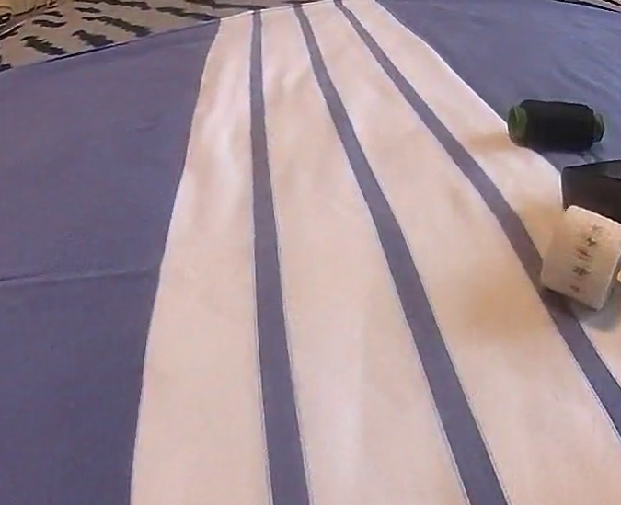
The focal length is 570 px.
<question>What distance is the point at 293,412 from the camera at (centimeters)? Reply in plain English.</question>
<answer>The estimated depth of the point at 293,412 from the camera is 16.9 cm.</answer>
<question>Estimate the camera's range to the point at 409,334. Answer in centimeters. Reply in plain English.</question>
<answer>The point at 409,334 is at a depth of 19.2 cm.</answer>
<question>With the point at 392,418 as zero, what's the depth of the point at 317,97 (centimeters)? Reply in plain English.</question>
<answer>The point at 317,97 is more remote from the camera than the point at 392,418 by 23.7 cm.</answer>
